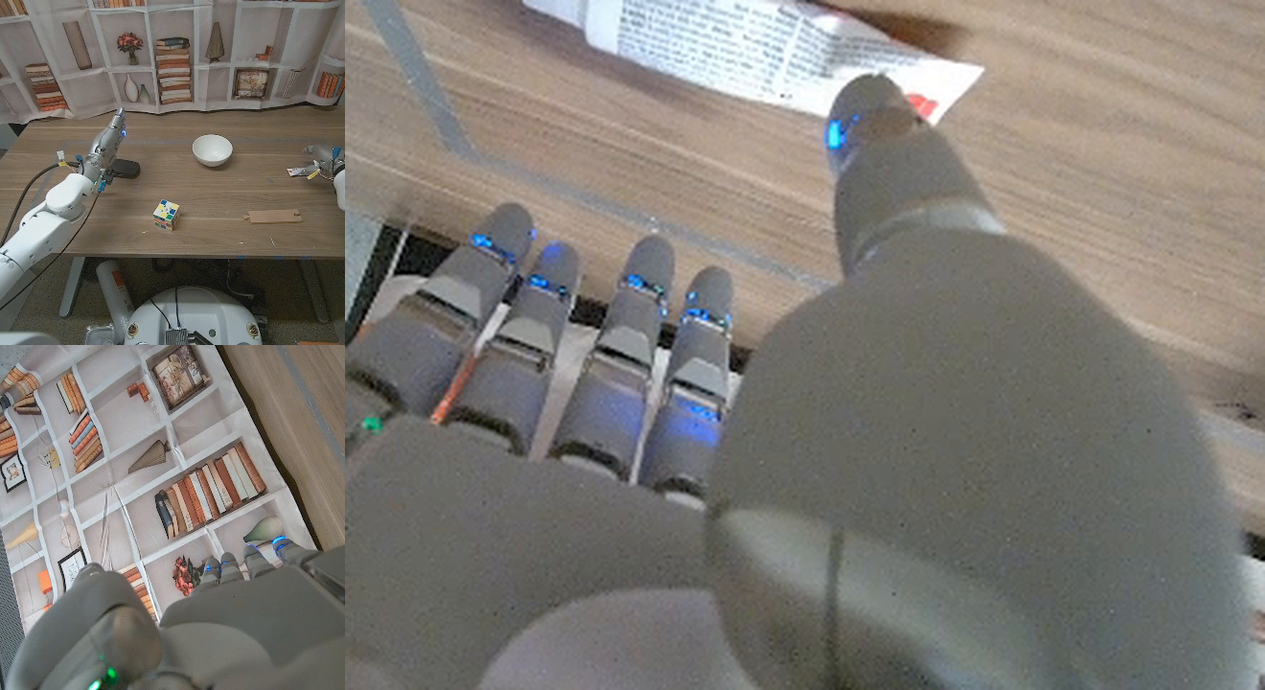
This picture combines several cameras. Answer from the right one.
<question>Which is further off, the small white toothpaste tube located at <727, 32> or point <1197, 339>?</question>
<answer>Point <1197, 339></answer>
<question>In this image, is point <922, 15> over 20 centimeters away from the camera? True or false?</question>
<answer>False</answer>
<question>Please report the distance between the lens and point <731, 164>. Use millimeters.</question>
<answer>About 258 millimeters</answer>
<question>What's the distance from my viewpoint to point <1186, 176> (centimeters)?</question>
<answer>About 20.0 centimeters</answer>
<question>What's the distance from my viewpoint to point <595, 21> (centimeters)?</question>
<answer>About 15.5 centimeters</answer>
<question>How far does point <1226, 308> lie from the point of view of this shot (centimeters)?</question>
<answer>About 26.5 centimeters</answer>
